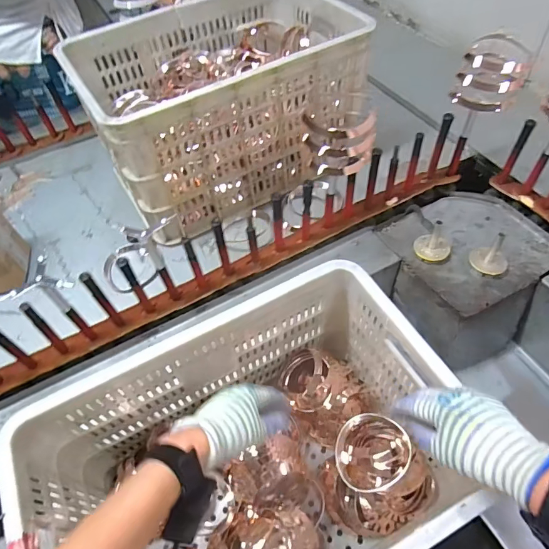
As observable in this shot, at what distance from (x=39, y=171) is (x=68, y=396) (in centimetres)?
69.0

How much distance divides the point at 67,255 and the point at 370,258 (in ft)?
1.96

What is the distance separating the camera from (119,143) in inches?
25.47

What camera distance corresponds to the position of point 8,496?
1.470ft

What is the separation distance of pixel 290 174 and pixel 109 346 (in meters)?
0.48

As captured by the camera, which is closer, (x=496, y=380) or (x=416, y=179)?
(x=496, y=380)

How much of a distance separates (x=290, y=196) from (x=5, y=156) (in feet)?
2.29

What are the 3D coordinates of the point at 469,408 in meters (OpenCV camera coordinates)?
(0.195, 0.134, 0.407)

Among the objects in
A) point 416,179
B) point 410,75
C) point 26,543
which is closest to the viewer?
point 26,543

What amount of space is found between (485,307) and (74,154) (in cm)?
96.4

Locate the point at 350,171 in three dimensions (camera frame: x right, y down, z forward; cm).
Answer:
(11.8, -16.0, 63.9)

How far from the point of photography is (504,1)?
1074mm

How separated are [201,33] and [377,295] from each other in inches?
28.02

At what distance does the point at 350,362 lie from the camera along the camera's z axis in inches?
29.41

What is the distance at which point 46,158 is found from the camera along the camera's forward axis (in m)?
1.00

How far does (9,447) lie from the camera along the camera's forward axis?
1.562ft

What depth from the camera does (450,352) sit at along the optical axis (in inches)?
29.15

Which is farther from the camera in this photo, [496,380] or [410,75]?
[410,75]

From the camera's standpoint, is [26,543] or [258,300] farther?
[258,300]

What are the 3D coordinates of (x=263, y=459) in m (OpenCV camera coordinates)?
(-0.017, 0.281, 0.620)

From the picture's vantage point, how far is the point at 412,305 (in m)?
0.78

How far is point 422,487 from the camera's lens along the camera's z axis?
0.62 meters

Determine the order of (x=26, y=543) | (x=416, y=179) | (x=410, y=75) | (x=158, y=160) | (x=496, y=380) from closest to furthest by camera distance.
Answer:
(x=26, y=543) < (x=158, y=160) < (x=496, y=380) < (x=416, y=179) < (x=410, y=75)
